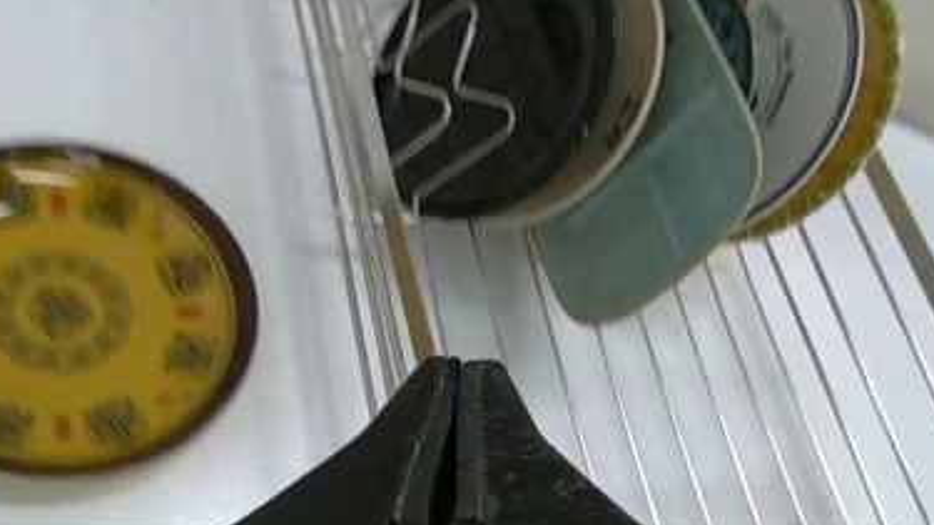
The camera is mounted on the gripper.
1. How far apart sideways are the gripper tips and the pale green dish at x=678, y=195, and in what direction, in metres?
right 0.086m
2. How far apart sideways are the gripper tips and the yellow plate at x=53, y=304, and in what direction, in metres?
left 0.171m
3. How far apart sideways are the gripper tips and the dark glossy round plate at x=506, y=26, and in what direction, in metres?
right 0.012m
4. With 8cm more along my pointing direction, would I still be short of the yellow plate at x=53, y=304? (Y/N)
Y
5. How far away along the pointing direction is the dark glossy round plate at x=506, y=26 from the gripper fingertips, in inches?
11.6in
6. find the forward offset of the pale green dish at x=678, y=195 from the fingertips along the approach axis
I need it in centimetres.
21.1cm
